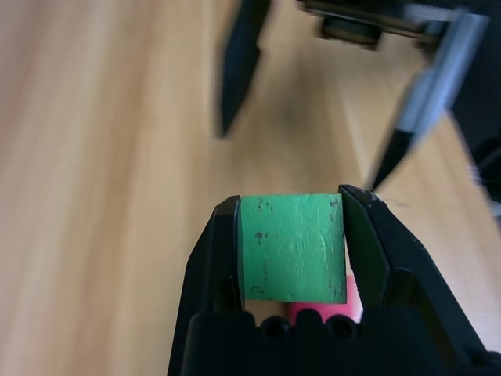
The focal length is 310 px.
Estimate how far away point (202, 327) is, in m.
0.061
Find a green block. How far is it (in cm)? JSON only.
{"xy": [293, 235], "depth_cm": 12.4}
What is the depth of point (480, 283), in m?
0.228
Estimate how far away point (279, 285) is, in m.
0.123
